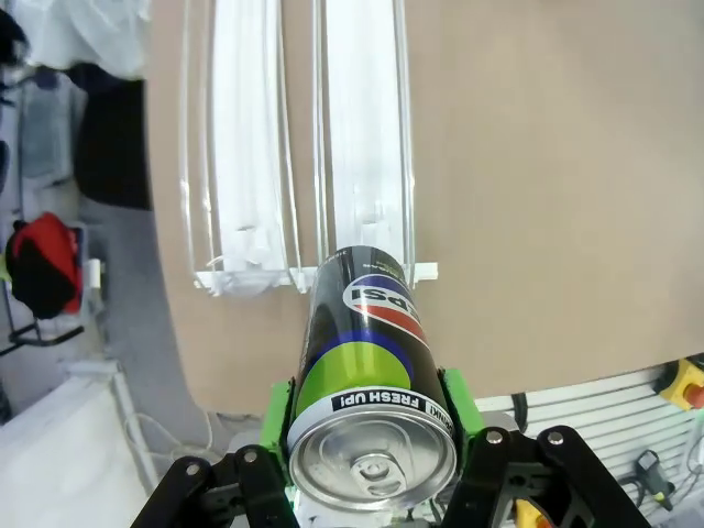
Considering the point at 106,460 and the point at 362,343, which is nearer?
the point at 362,343

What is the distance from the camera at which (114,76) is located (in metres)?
0.787

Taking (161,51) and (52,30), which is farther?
(52,30)

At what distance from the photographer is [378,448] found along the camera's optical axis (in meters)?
0.108

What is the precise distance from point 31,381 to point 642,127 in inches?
92.67

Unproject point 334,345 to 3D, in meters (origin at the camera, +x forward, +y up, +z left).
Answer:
(0.132, -0.025, 0.006)

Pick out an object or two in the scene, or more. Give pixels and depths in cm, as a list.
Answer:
- can [369,363]: 11.9 cm

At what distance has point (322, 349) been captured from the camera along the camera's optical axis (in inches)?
5.30

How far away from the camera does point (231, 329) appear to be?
414 mm

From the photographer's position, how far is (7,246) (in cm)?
105.9

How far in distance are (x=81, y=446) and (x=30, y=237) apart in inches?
31.04

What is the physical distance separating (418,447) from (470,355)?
0.323 m

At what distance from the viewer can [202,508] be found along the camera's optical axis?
8.8cm

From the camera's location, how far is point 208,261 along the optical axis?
39.9cm

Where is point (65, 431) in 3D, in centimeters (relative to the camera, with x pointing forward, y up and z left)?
(109.5, -58.2, 103.7)

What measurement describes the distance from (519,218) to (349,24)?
0.257 meters

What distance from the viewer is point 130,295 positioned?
1364 mm
